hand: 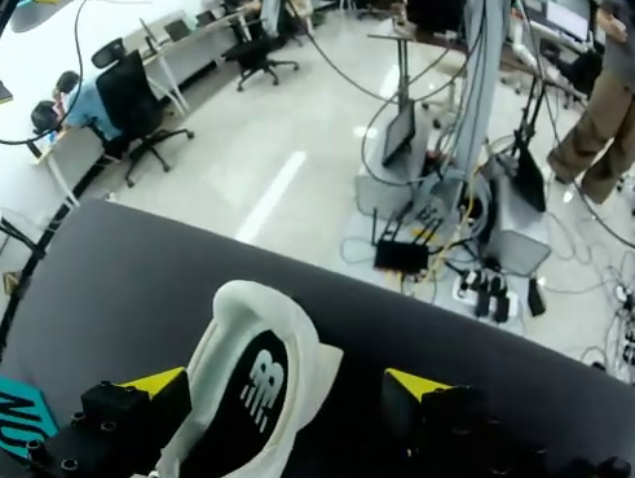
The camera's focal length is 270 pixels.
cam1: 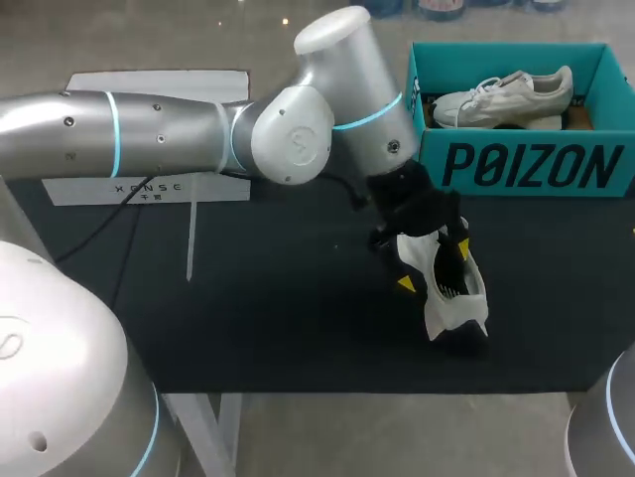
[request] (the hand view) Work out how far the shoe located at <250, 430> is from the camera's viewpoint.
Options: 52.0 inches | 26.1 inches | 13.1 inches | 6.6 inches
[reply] 6.6 inches
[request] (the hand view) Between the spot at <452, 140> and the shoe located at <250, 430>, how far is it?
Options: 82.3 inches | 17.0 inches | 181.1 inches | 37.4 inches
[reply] 37.4 inches
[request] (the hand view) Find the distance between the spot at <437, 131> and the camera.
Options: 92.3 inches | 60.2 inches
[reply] 60.2 inches
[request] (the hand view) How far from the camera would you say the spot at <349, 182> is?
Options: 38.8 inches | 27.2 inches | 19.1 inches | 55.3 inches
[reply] 55.3 inches
